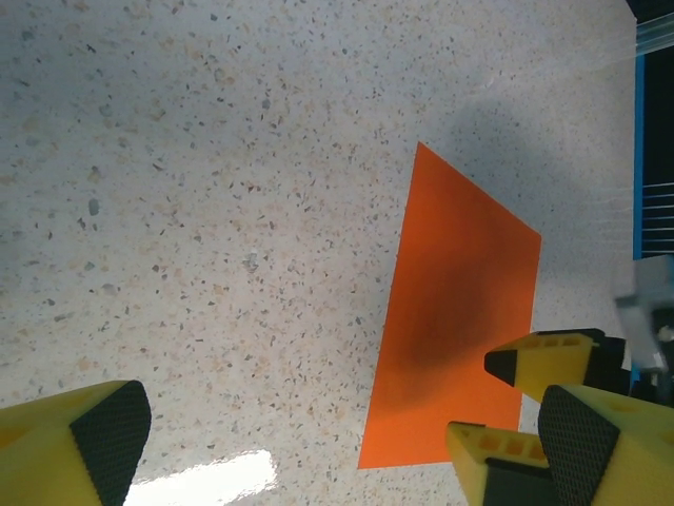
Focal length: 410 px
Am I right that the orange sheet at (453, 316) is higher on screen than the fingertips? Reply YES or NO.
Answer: YES.
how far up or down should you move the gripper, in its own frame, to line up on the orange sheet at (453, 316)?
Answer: Down: 3.8 inches.
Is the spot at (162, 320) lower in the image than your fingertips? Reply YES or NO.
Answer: NO.
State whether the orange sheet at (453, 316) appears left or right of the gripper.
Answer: right
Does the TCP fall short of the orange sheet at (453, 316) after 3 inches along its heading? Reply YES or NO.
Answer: YES.
